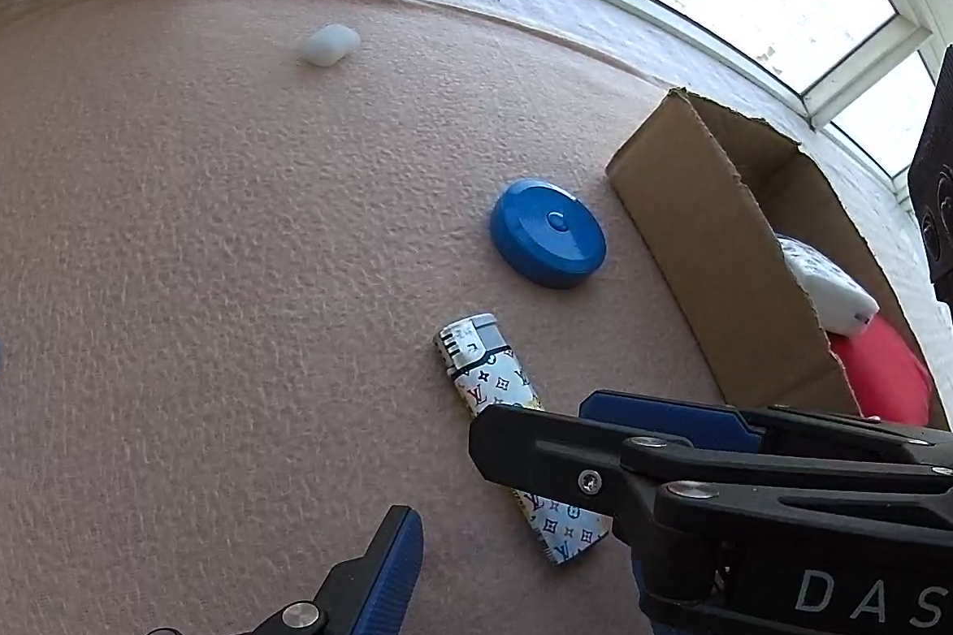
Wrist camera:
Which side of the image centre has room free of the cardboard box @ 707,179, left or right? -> Left
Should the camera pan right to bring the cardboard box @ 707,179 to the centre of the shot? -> Yes
